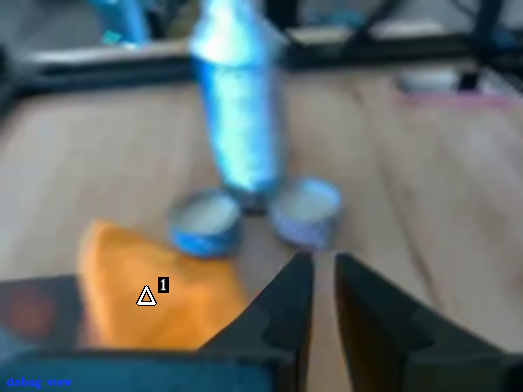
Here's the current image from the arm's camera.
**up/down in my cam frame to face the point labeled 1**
Down.

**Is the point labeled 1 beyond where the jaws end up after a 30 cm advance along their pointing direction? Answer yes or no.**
No.

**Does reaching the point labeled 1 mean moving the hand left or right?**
Left.

